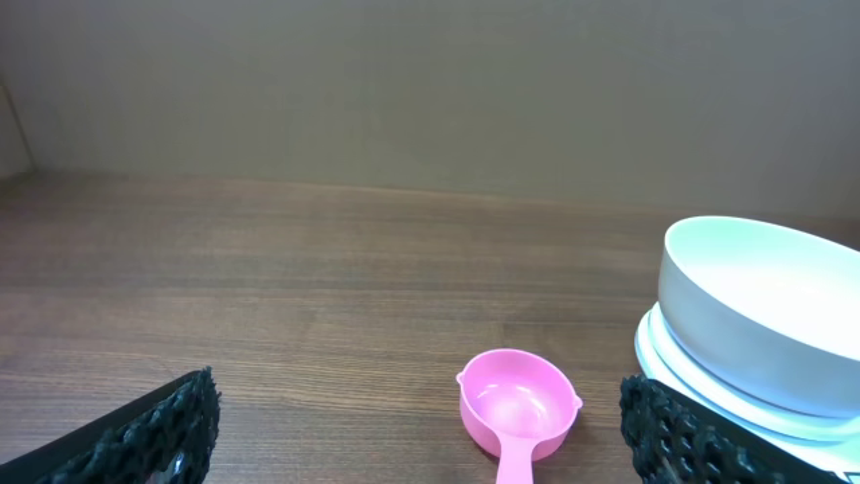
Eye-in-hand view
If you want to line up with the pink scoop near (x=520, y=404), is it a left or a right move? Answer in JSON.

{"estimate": "right"}

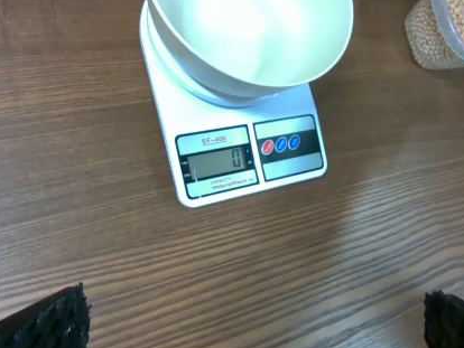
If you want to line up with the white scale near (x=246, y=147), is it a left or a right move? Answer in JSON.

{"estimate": "left"}

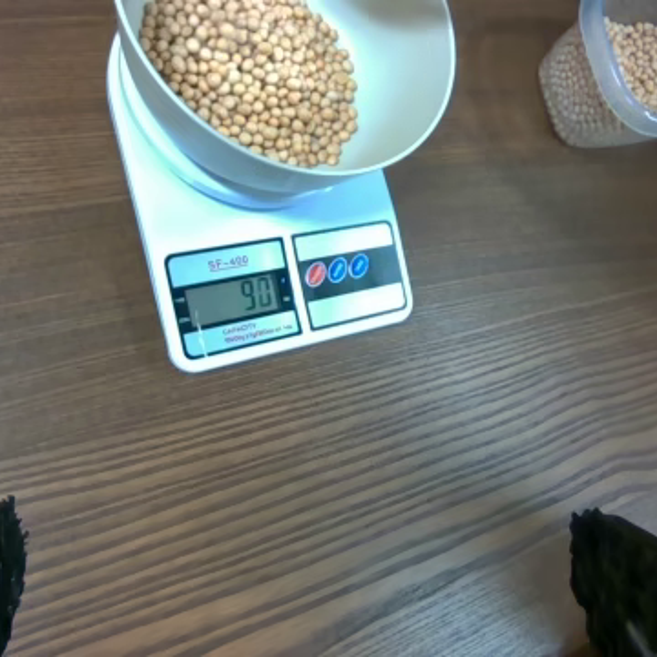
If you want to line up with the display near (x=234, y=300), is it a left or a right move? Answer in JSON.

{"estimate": "left"}

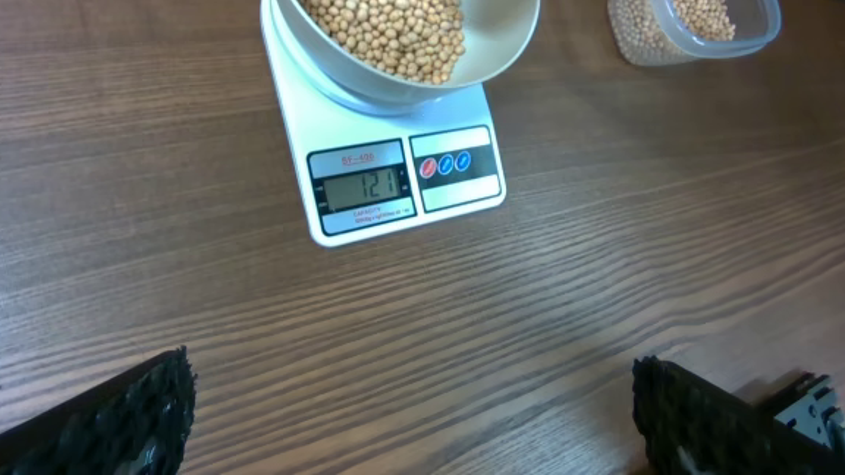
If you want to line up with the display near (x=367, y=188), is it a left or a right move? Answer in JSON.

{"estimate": "left"}

